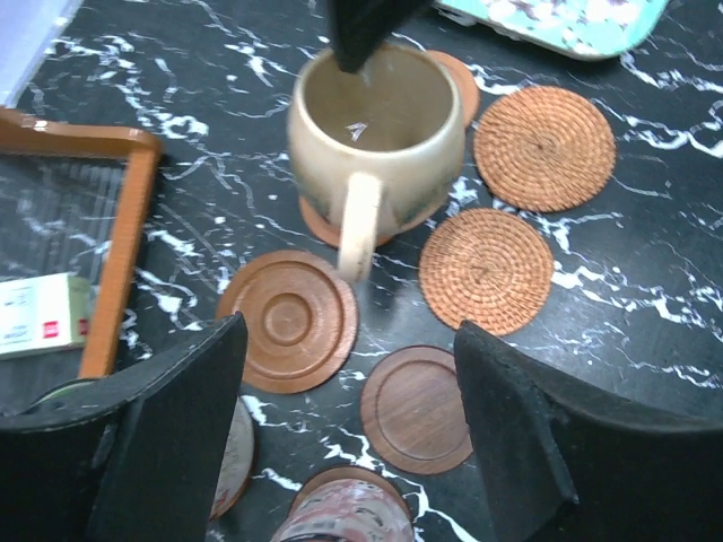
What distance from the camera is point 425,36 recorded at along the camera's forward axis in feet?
1.263

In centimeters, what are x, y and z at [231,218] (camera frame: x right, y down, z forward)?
(-10.2, -4.7, 37.1)

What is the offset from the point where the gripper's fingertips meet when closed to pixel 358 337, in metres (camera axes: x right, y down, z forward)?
(0.006, 0.029, 0.189)

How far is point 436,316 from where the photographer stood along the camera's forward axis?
1.085 feet

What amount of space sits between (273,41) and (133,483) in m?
0.413

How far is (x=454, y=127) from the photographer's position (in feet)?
0.730

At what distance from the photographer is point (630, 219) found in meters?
0.331

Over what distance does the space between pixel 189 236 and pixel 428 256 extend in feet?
0.654

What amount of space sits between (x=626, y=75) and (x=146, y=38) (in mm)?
431

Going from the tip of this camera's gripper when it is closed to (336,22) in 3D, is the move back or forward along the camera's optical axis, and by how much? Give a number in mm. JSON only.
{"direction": "forward", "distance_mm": 64}

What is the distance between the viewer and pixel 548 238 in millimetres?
336

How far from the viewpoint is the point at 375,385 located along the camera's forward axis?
322 millimetres

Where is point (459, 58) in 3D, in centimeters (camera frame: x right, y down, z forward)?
(9.1, -18.5, 37.7)

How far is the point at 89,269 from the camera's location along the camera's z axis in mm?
376

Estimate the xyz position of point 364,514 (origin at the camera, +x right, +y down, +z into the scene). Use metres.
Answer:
(0.006, 0.131, 0.241)

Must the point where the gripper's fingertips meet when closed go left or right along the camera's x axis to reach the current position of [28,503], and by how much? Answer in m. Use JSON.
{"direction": "left", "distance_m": 0.040}

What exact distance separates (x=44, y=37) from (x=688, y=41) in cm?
58.8

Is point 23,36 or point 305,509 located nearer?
point 305,509

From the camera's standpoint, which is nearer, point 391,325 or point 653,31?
point 391,325

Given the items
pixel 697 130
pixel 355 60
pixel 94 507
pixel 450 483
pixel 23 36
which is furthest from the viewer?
pixel 23 36

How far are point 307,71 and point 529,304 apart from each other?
0.219 metres

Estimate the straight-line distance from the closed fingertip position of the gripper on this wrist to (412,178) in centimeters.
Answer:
10.1

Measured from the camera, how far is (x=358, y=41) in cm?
22.8

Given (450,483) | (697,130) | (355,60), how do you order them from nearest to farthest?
(355,60) < (450,483) < (697,130)

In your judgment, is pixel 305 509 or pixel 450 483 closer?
pixel 305 509

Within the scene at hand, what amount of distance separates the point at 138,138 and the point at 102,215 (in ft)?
0.264

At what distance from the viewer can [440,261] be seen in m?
0.336
